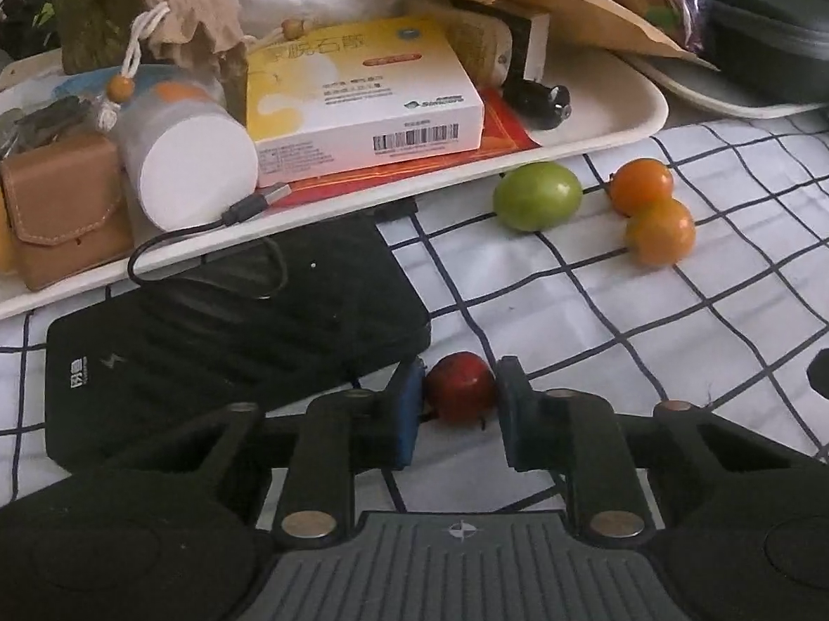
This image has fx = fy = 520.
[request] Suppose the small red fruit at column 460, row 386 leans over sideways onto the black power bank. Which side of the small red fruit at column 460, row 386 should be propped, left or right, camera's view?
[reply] left
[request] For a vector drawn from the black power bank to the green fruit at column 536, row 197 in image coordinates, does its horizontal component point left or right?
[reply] right
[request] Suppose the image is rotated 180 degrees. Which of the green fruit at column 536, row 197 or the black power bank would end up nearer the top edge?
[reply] the black power bank
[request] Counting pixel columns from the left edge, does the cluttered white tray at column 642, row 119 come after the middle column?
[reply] yes
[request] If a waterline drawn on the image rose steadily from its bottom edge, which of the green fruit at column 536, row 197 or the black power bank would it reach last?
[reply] the green fruit
